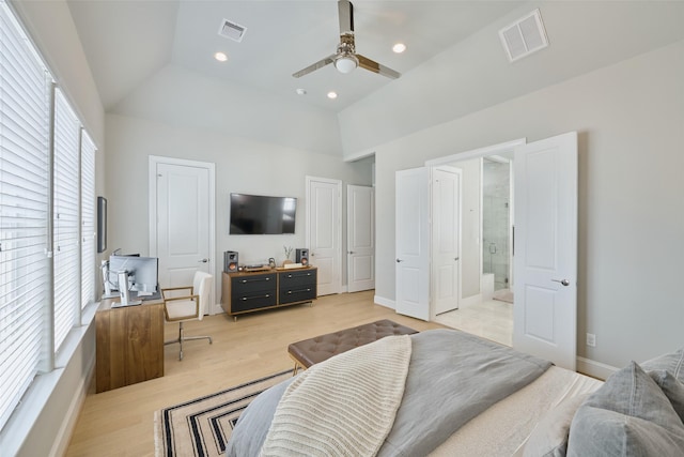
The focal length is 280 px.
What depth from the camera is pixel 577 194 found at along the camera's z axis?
2660mm

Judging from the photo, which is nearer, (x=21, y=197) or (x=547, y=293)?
(x=21, y=197)

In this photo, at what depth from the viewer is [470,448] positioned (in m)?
0.98

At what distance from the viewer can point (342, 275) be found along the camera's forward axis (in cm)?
587

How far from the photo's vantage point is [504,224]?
6.23 m

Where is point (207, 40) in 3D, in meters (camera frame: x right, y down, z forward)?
(-1.42, -1.98, 2.99)

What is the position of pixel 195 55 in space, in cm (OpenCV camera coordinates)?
(-168, -199, 325)

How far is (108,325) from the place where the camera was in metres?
2.41

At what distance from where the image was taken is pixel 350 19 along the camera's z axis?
94.7 inches

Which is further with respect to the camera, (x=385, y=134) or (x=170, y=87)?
(x=385, y=134)

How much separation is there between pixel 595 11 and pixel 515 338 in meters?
3.03

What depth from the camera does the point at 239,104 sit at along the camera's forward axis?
4156mm

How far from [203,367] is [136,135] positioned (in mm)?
3182

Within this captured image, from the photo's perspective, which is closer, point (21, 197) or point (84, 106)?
point (21, 197)

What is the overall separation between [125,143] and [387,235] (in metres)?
4.06

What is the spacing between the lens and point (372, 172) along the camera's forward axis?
21.1 feet

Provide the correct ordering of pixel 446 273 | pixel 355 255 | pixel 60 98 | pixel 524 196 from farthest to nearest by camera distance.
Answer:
pixel 355 255 > pixel 446 273 > pixel 524 196 > pixel 60 98

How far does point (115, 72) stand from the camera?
9.44 ft

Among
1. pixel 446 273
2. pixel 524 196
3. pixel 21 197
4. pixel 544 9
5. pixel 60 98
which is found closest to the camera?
pixel 21 197

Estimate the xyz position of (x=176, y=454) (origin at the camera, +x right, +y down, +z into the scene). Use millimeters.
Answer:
(-1009, 1378, 1732)

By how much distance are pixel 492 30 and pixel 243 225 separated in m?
4.05

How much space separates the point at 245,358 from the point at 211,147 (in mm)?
3150

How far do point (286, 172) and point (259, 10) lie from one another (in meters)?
2.76
